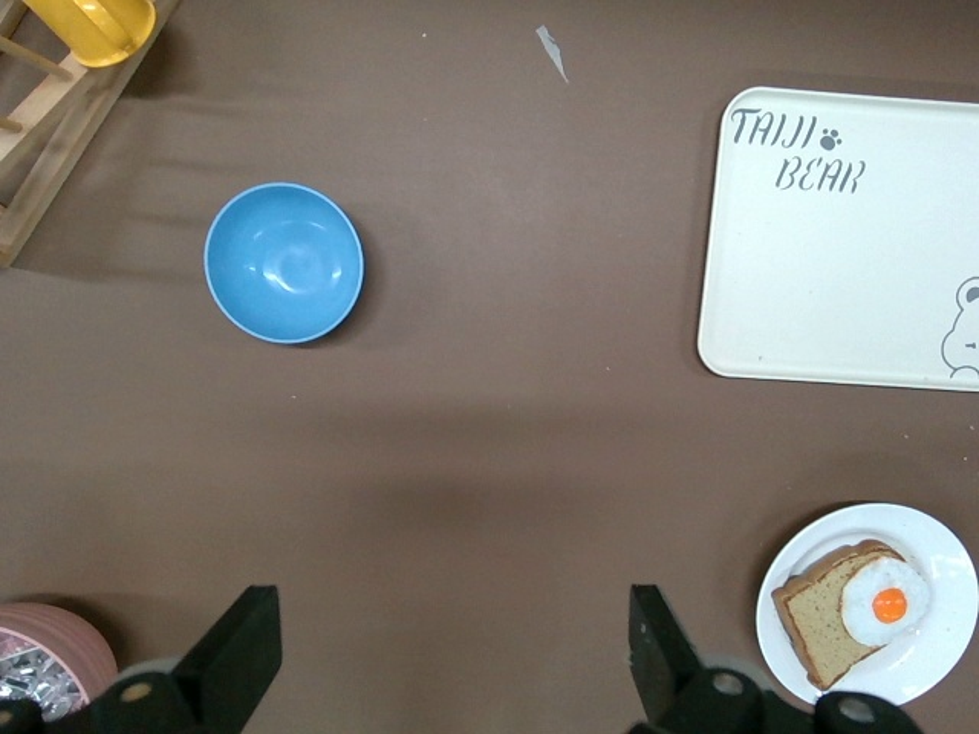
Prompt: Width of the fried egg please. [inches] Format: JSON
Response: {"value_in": 3.5}

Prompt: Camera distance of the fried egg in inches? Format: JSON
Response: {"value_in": 22.6}

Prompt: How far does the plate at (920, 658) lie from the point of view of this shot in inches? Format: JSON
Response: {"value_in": 23.7}

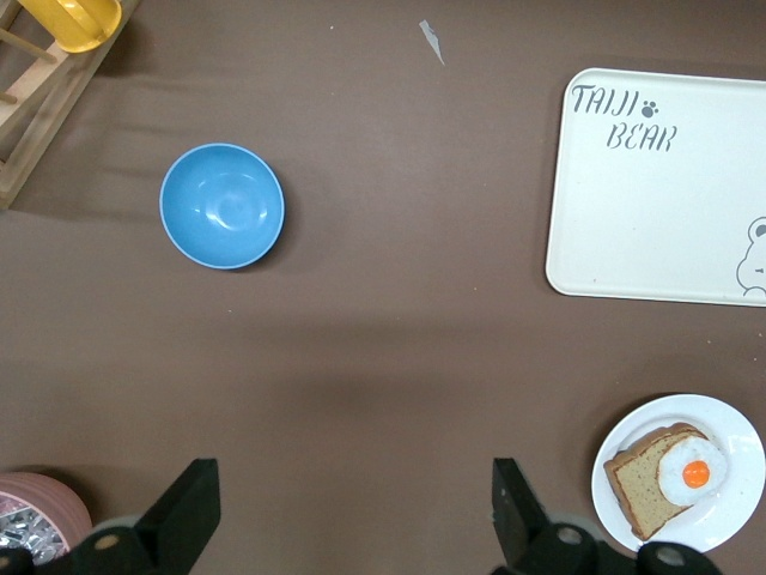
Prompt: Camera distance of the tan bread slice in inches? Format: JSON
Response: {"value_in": 22.6}

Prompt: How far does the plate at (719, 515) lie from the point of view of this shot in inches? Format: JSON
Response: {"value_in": 23.7}

